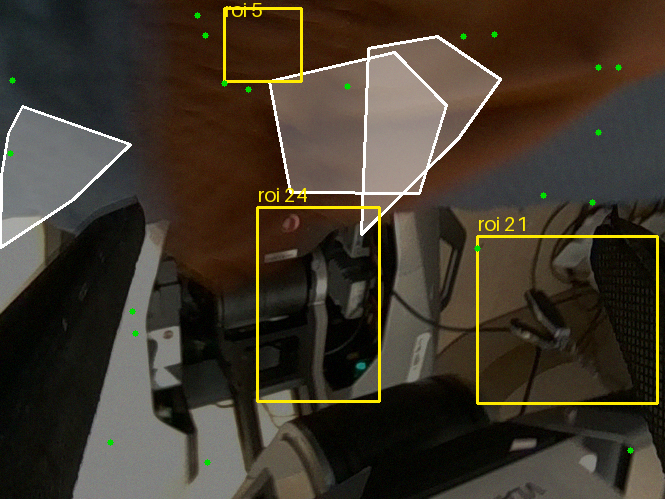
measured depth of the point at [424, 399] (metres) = 0.501
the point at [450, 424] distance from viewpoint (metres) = 0.481
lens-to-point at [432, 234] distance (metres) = 0.794
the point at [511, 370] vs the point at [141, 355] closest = point at [141, 355]
